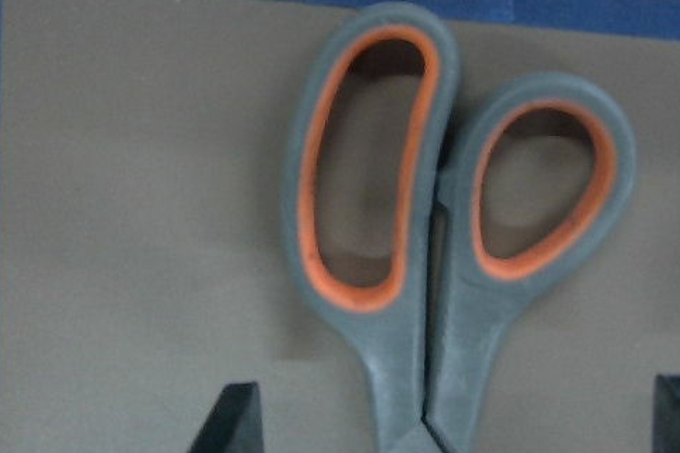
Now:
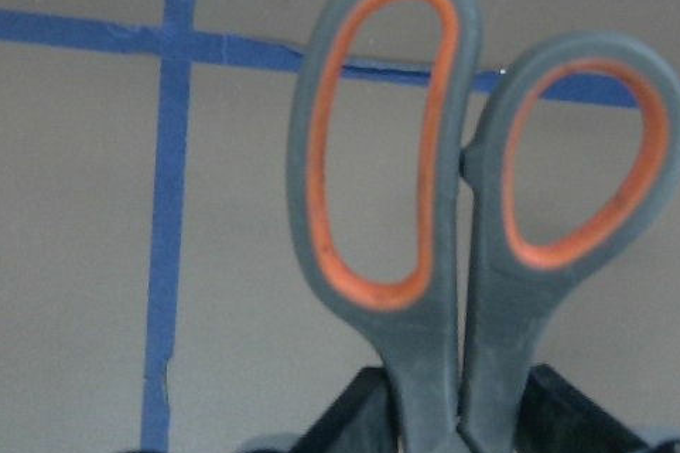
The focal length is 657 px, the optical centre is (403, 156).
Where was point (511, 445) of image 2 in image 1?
moved
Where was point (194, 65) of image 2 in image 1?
out of view
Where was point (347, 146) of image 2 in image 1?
[236, 96]
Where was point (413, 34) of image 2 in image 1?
out of view
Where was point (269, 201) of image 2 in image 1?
[125, 178]
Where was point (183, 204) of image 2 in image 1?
out of view
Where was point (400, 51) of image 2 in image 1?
out of view
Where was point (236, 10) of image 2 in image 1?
out of view
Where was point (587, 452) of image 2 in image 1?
on the gripper
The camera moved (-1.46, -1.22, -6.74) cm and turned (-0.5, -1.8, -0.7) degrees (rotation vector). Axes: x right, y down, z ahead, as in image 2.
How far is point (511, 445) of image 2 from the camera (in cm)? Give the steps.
In image 1: it moved, so can't triangulate
Depth by eye ≈ 14.7 cm
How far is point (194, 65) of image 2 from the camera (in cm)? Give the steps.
In image 1: out of view, so can't triangulate
Depth by eye ≈ 21.5 cm
